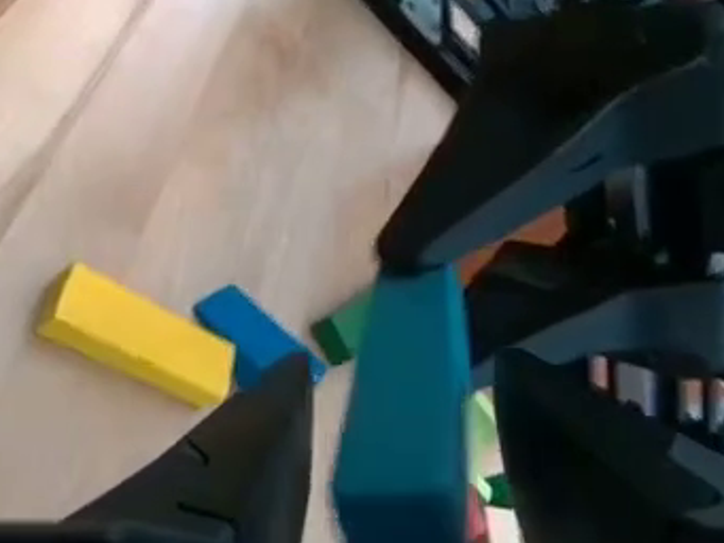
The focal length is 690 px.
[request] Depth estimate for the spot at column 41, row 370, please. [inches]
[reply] 9.1 inches.
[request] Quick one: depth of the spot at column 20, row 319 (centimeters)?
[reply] 23.1 centimeters.
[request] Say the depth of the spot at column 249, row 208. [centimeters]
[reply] 34.9 centimeters.
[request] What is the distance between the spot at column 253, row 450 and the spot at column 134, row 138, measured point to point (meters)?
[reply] 0.267 meters.
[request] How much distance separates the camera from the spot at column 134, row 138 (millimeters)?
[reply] 307 millimeters.
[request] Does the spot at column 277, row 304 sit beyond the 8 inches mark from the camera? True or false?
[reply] True.
